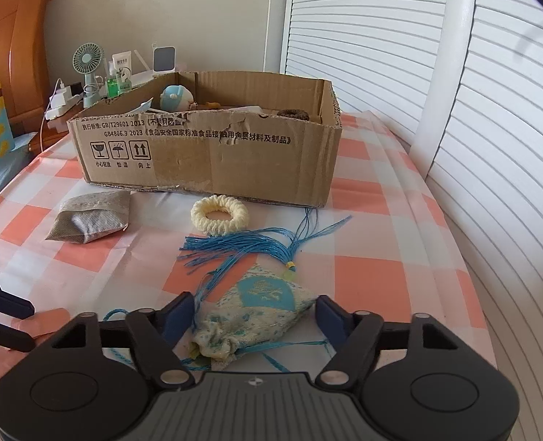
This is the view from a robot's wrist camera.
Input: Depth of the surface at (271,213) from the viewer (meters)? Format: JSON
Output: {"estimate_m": 0.230}
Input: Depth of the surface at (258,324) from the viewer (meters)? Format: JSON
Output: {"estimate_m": 0.133}
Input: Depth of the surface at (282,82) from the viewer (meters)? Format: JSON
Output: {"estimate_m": 0.387}
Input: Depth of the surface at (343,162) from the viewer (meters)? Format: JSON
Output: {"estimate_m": 0.310}
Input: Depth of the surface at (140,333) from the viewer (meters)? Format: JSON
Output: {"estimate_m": 0.074}
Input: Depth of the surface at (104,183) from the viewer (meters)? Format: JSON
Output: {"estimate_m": 0.243}
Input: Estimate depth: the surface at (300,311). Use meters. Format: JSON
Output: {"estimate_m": 0.144}
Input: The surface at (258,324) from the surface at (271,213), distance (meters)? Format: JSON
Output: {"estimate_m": 0.113}
